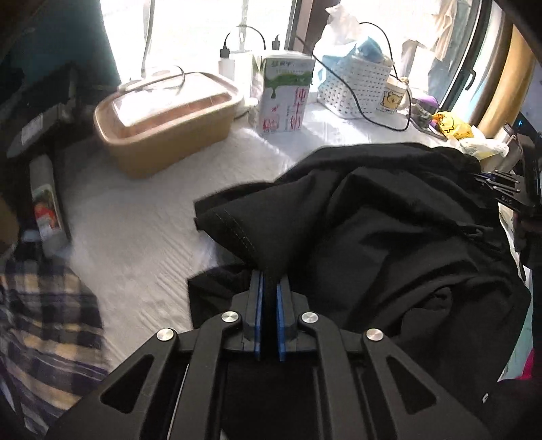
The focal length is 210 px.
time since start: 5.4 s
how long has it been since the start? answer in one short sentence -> it's been 5.4 seconds since the start.
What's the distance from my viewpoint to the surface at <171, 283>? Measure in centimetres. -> Approximately 14.0 cm.
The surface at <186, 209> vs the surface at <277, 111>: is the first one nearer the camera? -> Yes.
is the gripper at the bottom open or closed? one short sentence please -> it looks almost fully closed, with some fabric between its fingers.
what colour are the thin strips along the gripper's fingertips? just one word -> blue
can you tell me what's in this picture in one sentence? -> a gripper is over a crumpled dark piece of fabric on a white surface, with a plastic container, a carton and a basket behind it and a plaid cloth on the left.
